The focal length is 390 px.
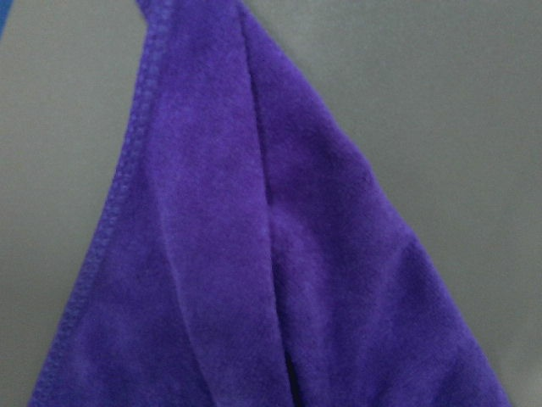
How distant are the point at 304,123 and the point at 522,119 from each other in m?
0.08

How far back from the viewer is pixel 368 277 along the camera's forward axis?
0.438 ft

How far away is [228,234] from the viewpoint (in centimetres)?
12.8

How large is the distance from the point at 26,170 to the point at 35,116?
19 mm

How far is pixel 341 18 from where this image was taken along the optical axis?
0.443 feet

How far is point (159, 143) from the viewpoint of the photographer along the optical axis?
0.13 metres

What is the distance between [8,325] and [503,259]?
18.6 centimetres

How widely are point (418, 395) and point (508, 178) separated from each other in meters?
0.08

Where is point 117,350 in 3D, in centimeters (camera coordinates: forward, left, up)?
(14.4, 5.7, -5.4)

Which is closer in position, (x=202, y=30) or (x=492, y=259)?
(x=202, y=30)

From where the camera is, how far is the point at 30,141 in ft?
0.45

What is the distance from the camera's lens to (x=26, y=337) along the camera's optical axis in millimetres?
146

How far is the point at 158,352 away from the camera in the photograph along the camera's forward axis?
14.3cm

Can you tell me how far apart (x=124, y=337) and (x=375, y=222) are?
0.324 feet

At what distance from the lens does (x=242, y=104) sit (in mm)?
125

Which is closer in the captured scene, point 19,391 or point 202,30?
point 202,30

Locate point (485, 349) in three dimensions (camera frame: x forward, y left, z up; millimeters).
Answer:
(149, -82, -56)

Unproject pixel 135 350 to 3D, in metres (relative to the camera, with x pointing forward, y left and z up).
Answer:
(0.143, 0.050, -0.054)

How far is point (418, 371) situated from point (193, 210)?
3.77 inches

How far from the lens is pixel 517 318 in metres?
0.15

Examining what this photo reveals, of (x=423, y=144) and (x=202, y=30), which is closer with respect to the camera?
(x=202, y=30)
